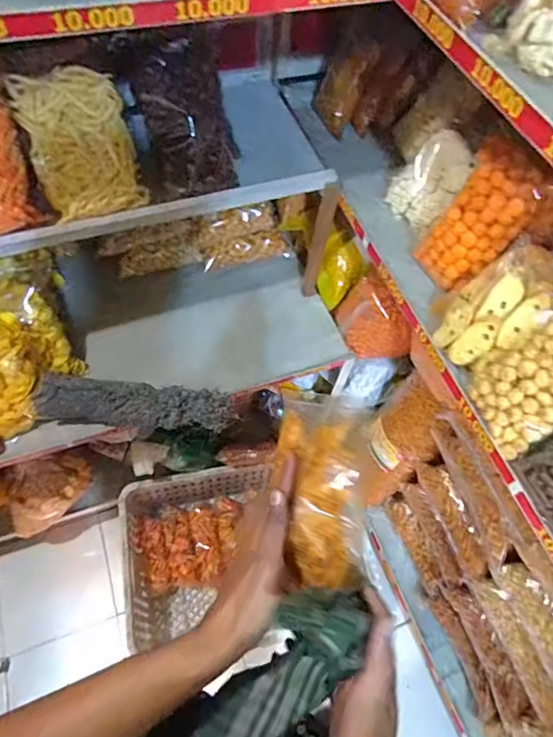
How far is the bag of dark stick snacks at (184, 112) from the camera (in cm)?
80.1
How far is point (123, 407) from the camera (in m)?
0.909
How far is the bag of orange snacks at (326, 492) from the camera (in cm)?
44.8
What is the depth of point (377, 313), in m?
0.995
